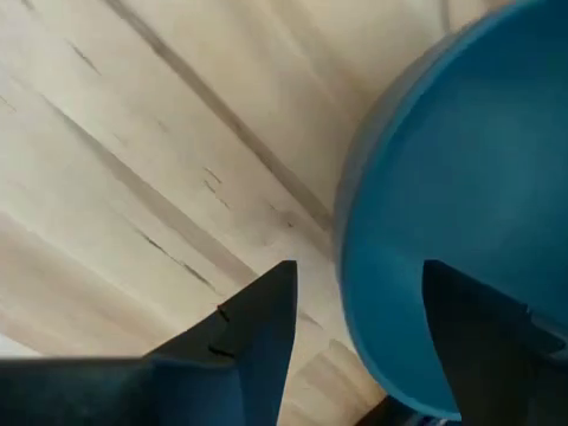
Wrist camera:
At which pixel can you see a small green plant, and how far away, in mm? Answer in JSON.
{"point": null, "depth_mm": null}
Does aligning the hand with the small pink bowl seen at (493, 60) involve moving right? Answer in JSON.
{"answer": null}
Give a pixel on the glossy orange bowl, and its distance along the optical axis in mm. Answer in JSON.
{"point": null, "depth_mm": null}
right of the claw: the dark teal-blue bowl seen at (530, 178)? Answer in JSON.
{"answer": true}
